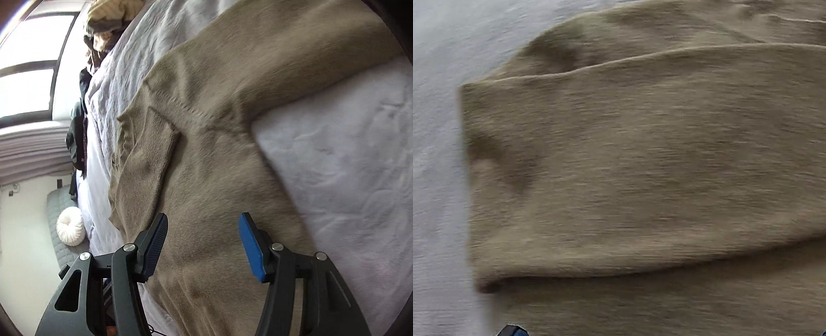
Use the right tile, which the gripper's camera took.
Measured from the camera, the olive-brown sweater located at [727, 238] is 168 mm away.
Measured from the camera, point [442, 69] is 265 mm away.
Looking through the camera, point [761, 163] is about 181 mm away.
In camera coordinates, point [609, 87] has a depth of 220 mm.
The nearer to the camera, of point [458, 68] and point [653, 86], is point [653, 86].
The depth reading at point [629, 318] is 161 mm.
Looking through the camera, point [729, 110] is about 197 mm away.
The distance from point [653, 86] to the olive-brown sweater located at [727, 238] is 104 mm.
